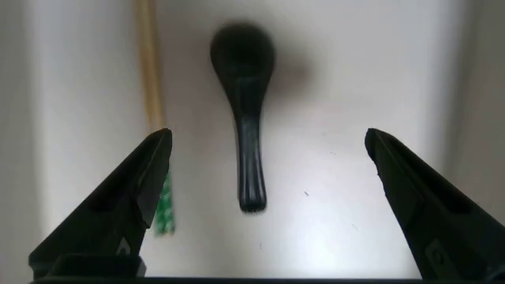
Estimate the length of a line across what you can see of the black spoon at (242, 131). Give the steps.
Physical span: about 14.4 cm
Opposite edges: (242, 24), (242, 210)
Span in the image = 210 - 24 = 186 px
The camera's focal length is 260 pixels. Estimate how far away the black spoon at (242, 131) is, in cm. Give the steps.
Distance from the camera = focal length * physical span / span in the image = 260 * 14.4 / 186 = 20.1 cm
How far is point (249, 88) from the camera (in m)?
0.192
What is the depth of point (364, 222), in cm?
22.0
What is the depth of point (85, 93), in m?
0.194
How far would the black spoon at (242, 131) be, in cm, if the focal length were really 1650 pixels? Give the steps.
Distance from the camera = focal length * physical span / span in the image = 1650 * 14.4 / 186 = 127.7 cm
